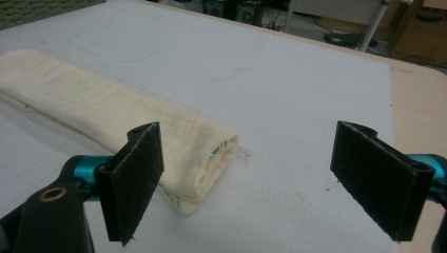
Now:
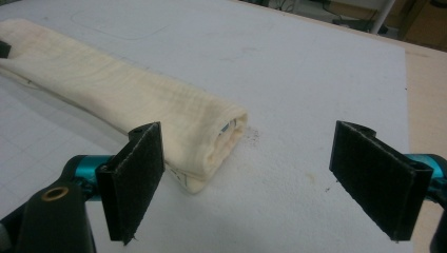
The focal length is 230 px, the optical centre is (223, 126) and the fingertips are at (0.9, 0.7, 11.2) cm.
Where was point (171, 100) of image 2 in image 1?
[164, 123]
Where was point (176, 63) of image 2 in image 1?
[170, 85]
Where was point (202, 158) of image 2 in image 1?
[194, 181]
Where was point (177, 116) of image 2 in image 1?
[171, 139]
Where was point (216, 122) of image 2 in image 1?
[207, 145]
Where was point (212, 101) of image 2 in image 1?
[204, 123]
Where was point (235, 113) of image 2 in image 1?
[226, 135]
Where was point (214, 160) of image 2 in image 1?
[206, 182]
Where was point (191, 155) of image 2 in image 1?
[184, 178]
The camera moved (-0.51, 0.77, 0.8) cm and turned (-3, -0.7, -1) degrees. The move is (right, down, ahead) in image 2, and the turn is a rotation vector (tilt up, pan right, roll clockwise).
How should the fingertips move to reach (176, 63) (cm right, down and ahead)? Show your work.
In image 1: (170, 85)
Lens distortion: small
Without the rotation = (170, 85) rotated by (3, 0.7, 1) degrees = (173, 72)
Disparity in y = 72 - 63 = 9 px, too small to triangulate
Estimated depth ≈ 27.6 cm
Right of the camera = (x - centre x) * depth / focal length = (176 - 223) * 27.6 / 230 = -5.6 cm
Down from the camera = (y - centre y) * depth / focal length = (63 - 126) * 27.6 / 230 = -7.6 cm
Offset = (right, down, depth) - fingertips = (-5.6, -7.6, 27.6) - (0.9, 0.7, 11.2) = (-6.5, -8.3, 16.4) cm
Between the fingers? no
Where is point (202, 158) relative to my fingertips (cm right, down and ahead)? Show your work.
In image 1: (194, 181)
Lens distortion: small
Without the rotation = (194, 181) rotated by (3, 0.7, 1) degrees = (196, 168)
Disparity in y = 168 - 158 = 10 px
Pixels from centre = 168 - 126 = 42 px
Depth = (focal length * move down - pixels from centre * move ahead) / disparity = (230 * 0.77 - 42 * 0.8) / 10 = (177.1 - 33.6) / 10 = 143.5 / 10 = 14.3 cm
Right of the camera = (x - centre x) * depth / focal length = (202 - 223) * 14.3 / 230 = -1.3 cm
Down from the camera = (y - centre y) * depth / focal length = (158 - 126) * 14.3 / 230 = 2.0 cm
Offset = (right, down, depth) - fingertips = (-1.3, 2.0, 14.3) - (0.9, 0.7, 11.2) = (-2.2, 1.3, 3.1) cm
Between the fingers? no
